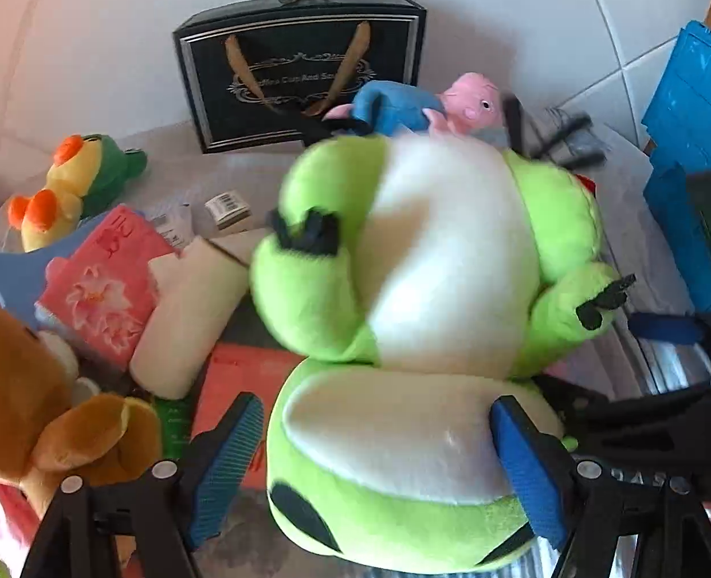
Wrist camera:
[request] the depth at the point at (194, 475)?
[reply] It's about 69 mm away.
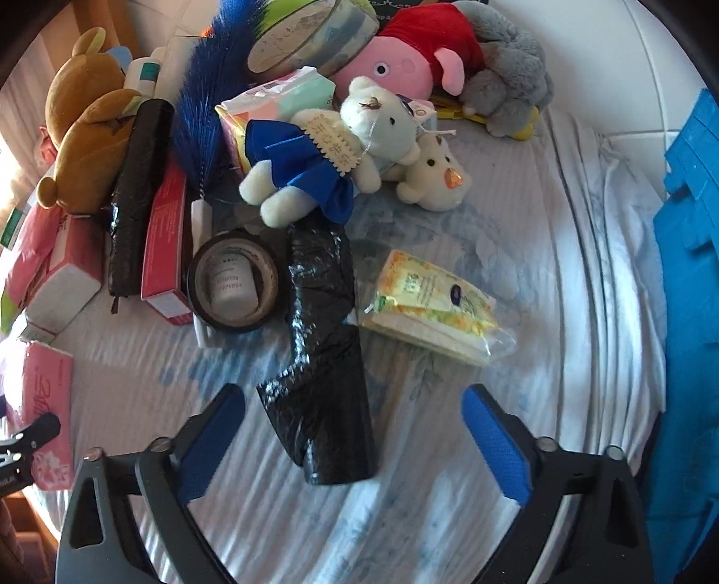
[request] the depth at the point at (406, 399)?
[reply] It's about 130 mm away.
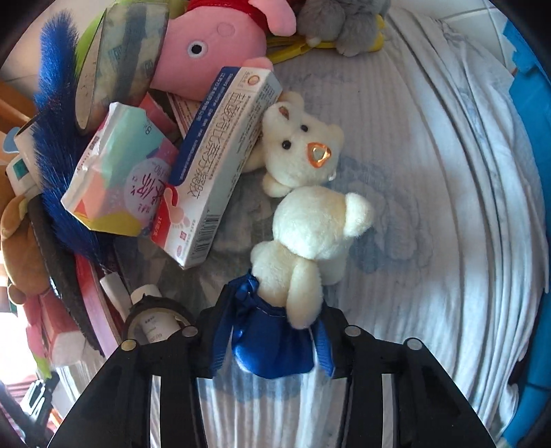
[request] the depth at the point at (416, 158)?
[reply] It's about 128 mm away.
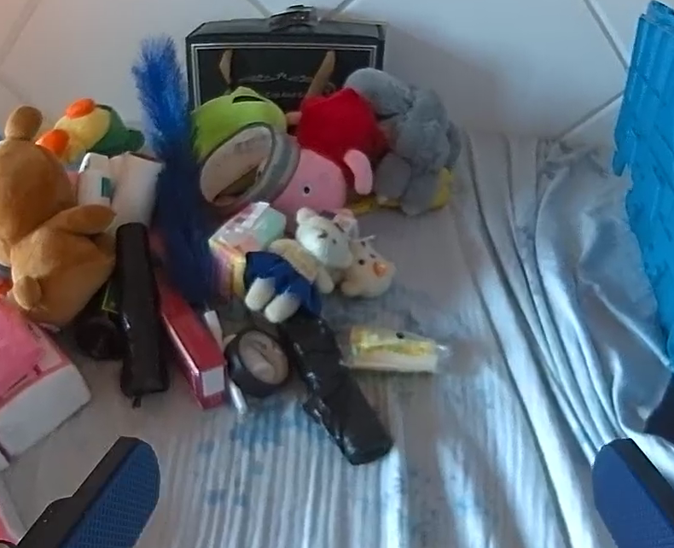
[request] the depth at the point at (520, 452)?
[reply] It's about 334 mm away.
